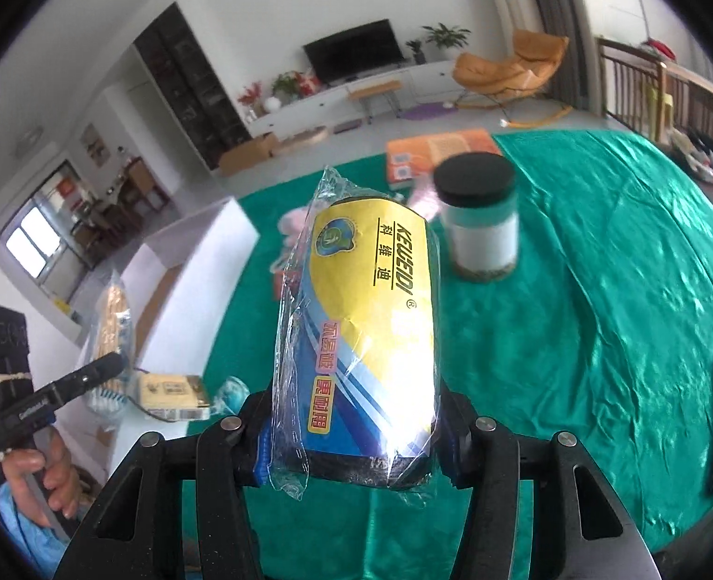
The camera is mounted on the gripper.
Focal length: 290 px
In this picture, how far from the camera is the surface at (x=418, y=537)? Roughly is fine. Spell it out.
Answer: One hundred sixty-one millimetres
Compared with the surface at (x=246, y=66), is the surface at (x=521, y=371) closer to the camera? Yes or no?
Answer: Yes
Looking at this photo, what's the depth of the surface at (x=500, y=388)? Roughly is fine. Spell it out.
Answer: Two hundred twenty millimetres
How far does the surface at (x=521, y=371) sit from the surface at (x=500, y=388)? Roughly is fine. Spell it out.
Answer: Twenty-six millimetres
